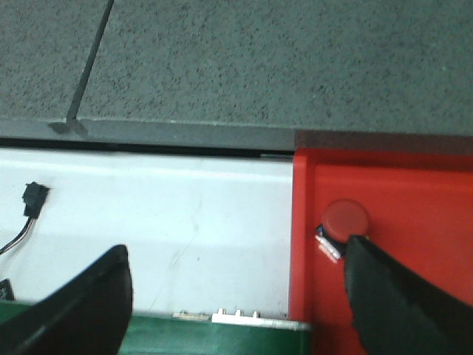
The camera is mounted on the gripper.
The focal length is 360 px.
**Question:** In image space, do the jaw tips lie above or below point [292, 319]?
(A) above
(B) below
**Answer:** (A) above

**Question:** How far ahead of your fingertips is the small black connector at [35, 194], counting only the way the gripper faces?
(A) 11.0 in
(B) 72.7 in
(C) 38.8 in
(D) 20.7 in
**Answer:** (A) 11.0 in

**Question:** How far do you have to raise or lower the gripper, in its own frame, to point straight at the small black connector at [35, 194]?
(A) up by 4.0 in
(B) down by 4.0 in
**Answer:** (B) down by 4.0 in

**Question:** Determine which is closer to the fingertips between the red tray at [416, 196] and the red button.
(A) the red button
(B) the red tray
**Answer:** (A) the red button

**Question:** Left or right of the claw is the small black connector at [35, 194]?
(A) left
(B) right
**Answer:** (A) left

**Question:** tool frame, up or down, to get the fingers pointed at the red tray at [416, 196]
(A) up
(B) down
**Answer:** (B) down

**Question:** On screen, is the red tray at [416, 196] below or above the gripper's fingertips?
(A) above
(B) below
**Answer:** (A) above

